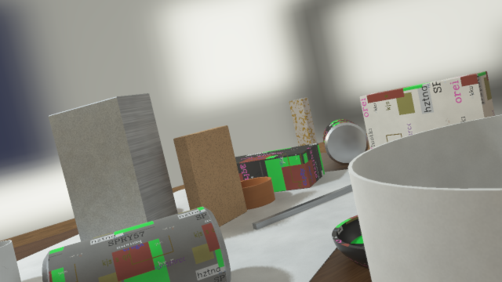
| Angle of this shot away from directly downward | 86 deg |
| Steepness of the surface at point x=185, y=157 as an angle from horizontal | 89 deg |
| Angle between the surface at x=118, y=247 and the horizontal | 37 deg |
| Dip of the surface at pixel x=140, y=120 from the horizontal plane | 90 deg |
